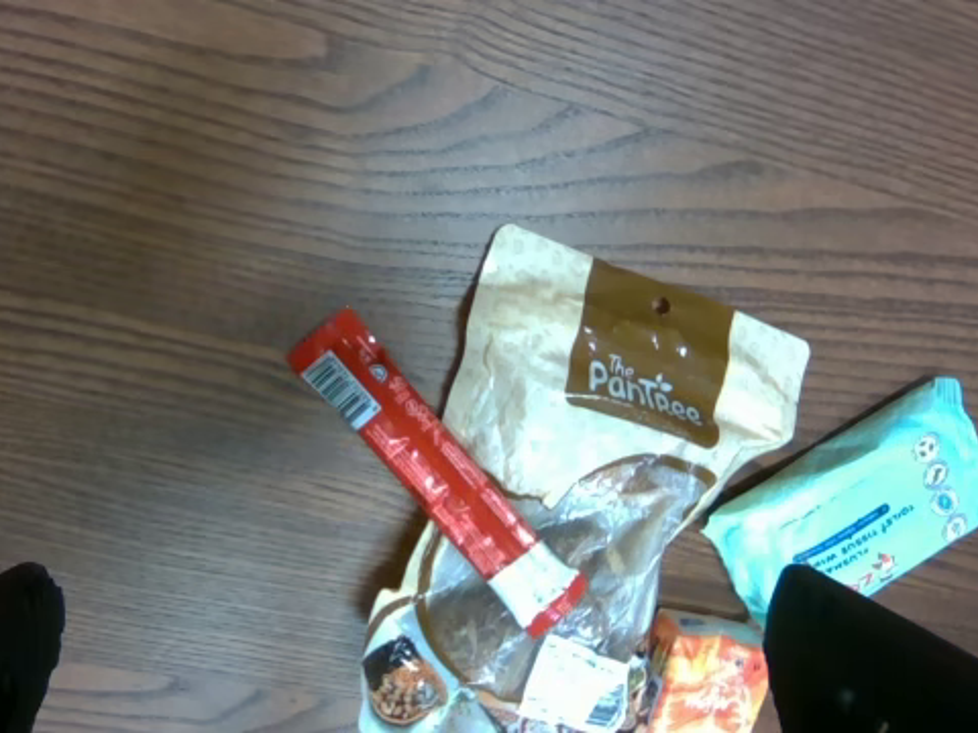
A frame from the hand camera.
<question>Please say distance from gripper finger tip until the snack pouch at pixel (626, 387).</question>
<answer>194 mm in a straight line.</answer>
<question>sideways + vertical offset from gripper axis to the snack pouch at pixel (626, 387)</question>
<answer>It's 89 mm to the right and 52 mm down in the gripper's frame.</answer>
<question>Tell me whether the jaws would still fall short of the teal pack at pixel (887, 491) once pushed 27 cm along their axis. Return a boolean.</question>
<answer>False</answer>
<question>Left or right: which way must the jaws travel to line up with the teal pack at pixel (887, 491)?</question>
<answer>Going by the photo, right.</answer>
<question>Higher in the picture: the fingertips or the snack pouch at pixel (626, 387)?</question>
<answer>The snack pouch at pixel (626, 387) is higher in the picture.</answer>
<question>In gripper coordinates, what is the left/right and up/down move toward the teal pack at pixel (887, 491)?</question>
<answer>To center the teal pack at pixel (887, 491) on the tool axis, the gripper moves 216 mm to the right and 106 mm down.</answer>
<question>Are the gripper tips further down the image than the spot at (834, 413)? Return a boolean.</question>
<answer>True.</answer>
